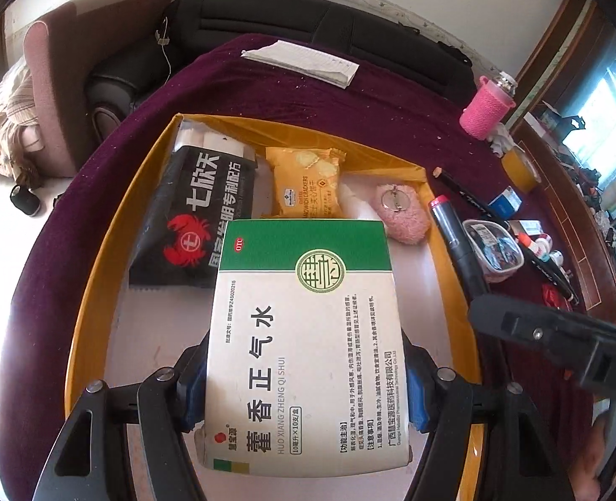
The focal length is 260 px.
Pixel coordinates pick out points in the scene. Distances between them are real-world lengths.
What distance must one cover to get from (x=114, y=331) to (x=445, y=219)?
196 mm

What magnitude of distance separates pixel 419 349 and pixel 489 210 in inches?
11.75

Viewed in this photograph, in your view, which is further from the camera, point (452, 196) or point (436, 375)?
point (452, 196)

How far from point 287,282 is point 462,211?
27.6 cm

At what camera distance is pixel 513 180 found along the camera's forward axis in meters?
0.42

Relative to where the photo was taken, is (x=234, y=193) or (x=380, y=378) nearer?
(x=380, y=378)

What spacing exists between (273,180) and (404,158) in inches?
7.95

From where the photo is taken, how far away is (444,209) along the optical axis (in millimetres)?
126

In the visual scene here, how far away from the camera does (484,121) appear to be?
419 millimetres

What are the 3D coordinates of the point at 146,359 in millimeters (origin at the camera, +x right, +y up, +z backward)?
(-89, -60, -114)

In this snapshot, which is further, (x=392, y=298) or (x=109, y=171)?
(x=109, y=171)

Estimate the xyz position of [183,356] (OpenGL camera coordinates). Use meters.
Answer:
(-0.047, -0.040, -0.084)

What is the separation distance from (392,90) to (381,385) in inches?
20.97

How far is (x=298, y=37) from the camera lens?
975mm

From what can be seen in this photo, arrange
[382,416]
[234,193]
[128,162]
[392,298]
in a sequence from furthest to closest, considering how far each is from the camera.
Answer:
[128,162] → [234,193] → [392,298] → [382,416]

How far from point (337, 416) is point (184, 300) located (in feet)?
0.36

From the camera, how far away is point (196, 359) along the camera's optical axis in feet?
0.27

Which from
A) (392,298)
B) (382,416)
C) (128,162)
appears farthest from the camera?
(128,162)

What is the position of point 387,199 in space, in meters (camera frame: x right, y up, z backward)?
(0.066, 0.042, -0.203)

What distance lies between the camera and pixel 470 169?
35.5cm

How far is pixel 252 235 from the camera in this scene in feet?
0.36

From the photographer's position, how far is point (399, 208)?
0.20 m

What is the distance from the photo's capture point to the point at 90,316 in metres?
0.09
